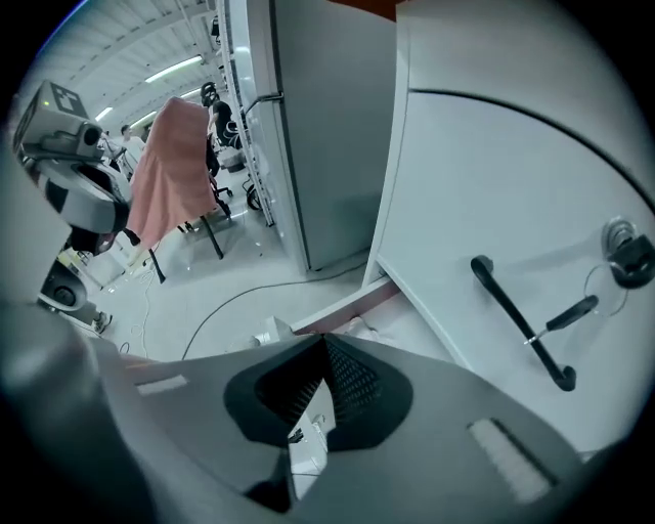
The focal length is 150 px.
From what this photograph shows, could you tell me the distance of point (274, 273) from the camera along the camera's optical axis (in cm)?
81.7

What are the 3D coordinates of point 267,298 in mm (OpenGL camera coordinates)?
(-282, -182, -723)

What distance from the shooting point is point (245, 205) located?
1380mm

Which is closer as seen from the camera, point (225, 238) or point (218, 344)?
point (218, 344)

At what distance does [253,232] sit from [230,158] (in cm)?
244.3

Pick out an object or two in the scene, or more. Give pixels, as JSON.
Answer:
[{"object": "black bar handle", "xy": [516, 319]}, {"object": "dark cable", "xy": [243, 293]}]

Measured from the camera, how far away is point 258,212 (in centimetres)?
125.0

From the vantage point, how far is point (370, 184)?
0.542m

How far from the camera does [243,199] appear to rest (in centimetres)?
147.7

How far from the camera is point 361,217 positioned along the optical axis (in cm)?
64.6

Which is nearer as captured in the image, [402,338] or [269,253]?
[402,338]

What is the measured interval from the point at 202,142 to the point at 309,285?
0.989 meters

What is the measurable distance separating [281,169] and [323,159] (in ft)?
0.405

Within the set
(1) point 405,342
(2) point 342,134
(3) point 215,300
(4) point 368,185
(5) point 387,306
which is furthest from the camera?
(3) point 215,300

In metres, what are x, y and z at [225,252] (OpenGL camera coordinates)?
(-0.678, 0.059, -0.953)

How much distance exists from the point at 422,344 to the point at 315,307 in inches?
18.97

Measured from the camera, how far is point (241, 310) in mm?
685

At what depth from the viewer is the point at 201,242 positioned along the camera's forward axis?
3.455 feet
